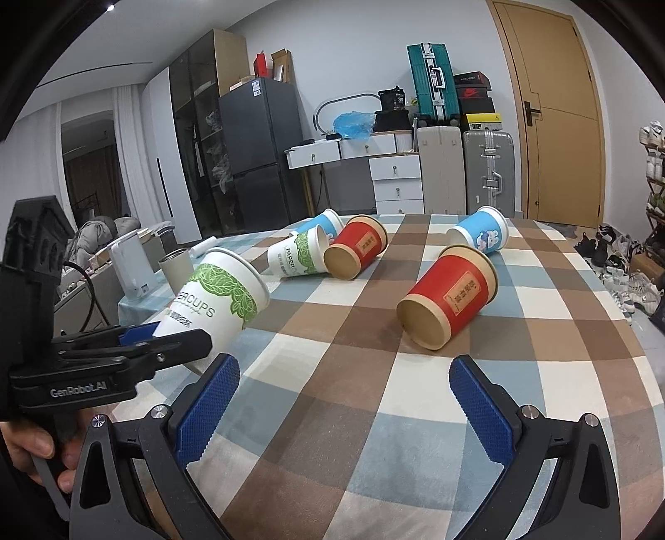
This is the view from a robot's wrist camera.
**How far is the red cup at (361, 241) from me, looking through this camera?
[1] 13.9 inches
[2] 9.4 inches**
1

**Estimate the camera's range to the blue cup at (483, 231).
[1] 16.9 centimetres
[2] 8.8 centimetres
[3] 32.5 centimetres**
3

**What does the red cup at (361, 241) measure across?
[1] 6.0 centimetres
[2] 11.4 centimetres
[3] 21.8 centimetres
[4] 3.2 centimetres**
1

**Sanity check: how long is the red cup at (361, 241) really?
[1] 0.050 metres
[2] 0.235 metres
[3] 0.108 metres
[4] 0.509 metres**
3

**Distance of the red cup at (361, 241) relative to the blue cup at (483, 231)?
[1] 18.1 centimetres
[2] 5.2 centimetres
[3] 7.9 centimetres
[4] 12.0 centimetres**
1

